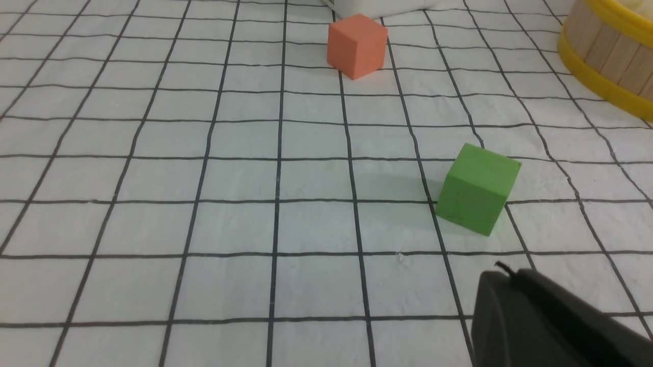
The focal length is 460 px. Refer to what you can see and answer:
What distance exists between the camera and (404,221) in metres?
0.28

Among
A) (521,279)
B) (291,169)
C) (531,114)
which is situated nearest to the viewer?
(521,279)

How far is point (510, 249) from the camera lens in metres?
0.27

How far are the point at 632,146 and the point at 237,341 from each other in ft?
1.02

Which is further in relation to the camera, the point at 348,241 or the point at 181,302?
the point at 348,241

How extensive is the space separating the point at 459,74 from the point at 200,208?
252mm

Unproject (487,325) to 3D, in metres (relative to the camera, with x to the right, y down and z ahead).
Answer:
(0.035, 0.031, 0.103)

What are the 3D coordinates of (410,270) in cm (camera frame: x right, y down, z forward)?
(4.4, 4.5, 25.2)

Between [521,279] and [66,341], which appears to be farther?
[66,341]

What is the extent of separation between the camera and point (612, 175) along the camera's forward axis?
31.8 cm

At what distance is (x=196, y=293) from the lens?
23.4cm

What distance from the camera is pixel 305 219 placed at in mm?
273

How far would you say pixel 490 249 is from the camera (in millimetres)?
266

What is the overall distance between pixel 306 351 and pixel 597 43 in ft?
1.14

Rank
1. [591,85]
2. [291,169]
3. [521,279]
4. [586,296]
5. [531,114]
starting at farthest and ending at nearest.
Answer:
[591,85] > [531,114] > [291,169] > [586,296] > [521,279]

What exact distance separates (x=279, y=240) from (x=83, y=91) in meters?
0.21

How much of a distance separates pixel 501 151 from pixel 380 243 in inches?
5.01

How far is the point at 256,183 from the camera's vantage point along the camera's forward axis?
29.3cm

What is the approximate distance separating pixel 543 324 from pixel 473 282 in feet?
0.55

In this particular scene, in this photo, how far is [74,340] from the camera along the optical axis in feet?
0.70

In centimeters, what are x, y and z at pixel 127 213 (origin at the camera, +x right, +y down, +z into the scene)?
(-11.7, 1.4, 26.9)

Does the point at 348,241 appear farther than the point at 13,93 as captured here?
No

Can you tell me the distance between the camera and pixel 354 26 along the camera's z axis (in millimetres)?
376
